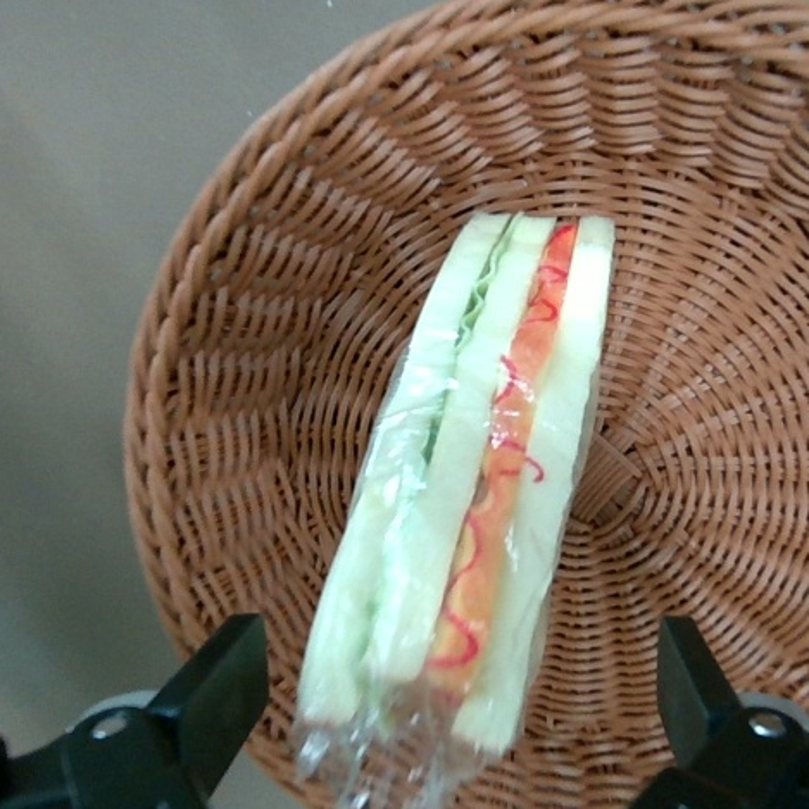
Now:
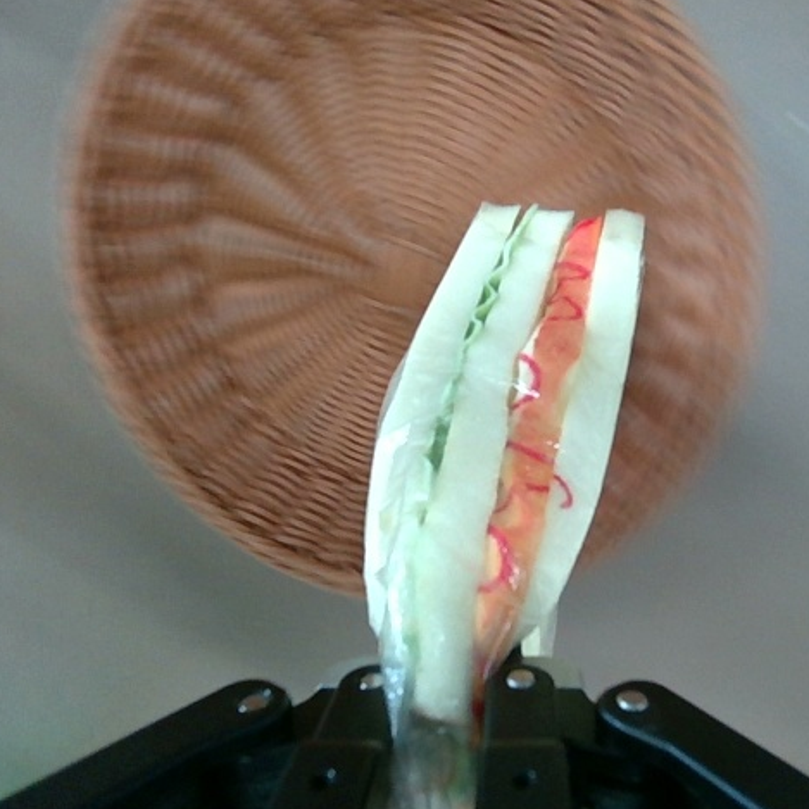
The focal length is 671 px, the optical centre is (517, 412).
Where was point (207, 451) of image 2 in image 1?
[233, 594]
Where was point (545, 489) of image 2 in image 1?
moved
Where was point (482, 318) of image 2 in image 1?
moved
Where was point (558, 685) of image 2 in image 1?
on the gripper
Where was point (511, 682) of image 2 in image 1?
on the gripper
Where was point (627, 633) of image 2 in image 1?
out of view
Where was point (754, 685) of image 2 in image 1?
out of view
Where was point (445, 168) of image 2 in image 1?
[683, 367]
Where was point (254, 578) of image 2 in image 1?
hidden
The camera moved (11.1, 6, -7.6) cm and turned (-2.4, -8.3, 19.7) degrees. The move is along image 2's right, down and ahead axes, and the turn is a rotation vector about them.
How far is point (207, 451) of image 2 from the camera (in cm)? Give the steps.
Match in image 1: (233, 594)
Lens distortion: small
With the camera's turn undone = (233, 594) rotated by (2.4, 8.3, -19.7) degrees = (410, 622)
Shift in x = 410 - 207 = 203 px
Pixels from centre = 410 - 517 = -107 px
Depth = (focal length × move right - pixels from centre × move ahead) / shift = (671 × 11.1 - (-107) × (-7.6)) / 203 = (7448.1 - 813.2) / 203 = 6634.9 / 203 = 32.7 cm
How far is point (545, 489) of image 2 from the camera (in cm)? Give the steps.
Match in image 1: it moved, so can't triangulate
Estimated depth ≈ 14.7 cm
